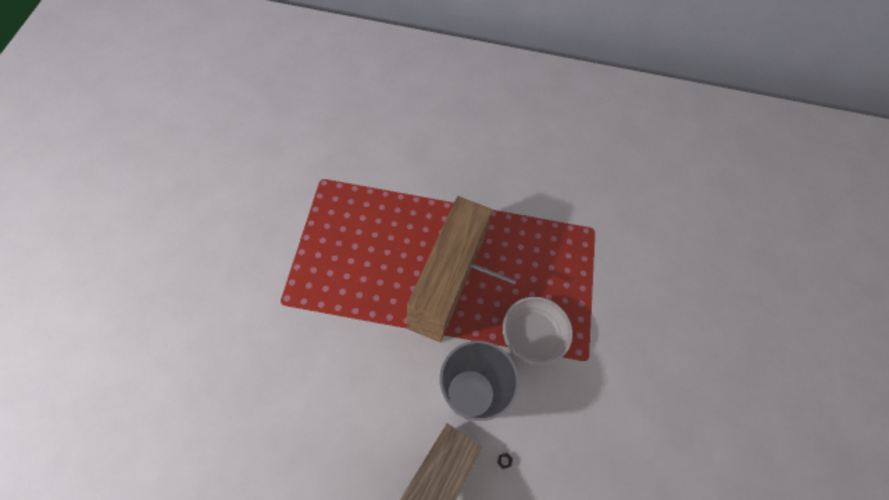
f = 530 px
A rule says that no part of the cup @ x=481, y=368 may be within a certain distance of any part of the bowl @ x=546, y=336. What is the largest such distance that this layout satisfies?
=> around 1.3 inches
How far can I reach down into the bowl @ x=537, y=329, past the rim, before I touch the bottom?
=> around 0.9 inches
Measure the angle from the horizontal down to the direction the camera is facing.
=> around 64 deg
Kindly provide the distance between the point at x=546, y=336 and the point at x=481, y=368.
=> around 3.9 inches
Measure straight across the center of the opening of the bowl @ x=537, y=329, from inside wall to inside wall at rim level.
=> around 3.2 inches
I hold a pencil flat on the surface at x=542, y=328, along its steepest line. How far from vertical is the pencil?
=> around 90 deg
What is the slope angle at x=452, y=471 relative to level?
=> around 34 deg
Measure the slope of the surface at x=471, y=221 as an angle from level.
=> around 0 deg
